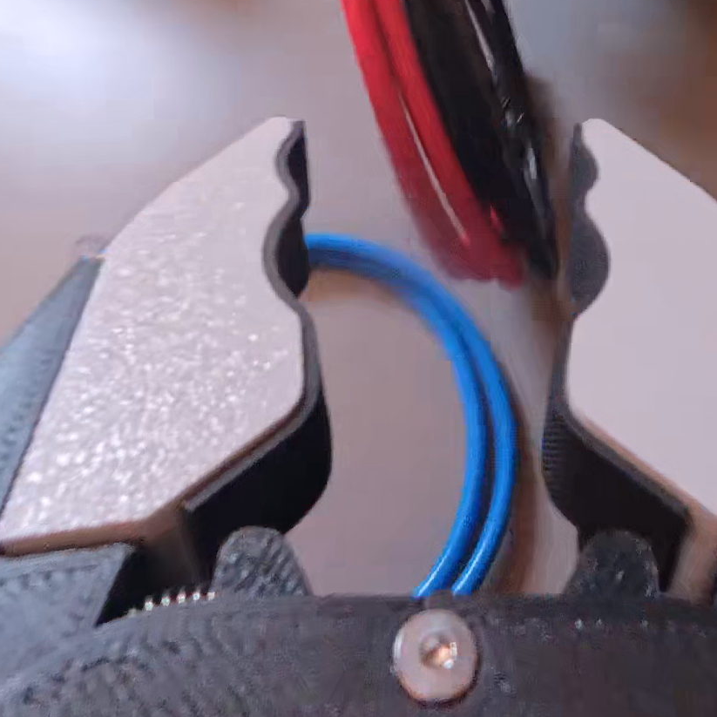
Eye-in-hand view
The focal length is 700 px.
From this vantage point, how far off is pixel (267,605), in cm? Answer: 6.0
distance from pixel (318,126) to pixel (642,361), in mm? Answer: 212
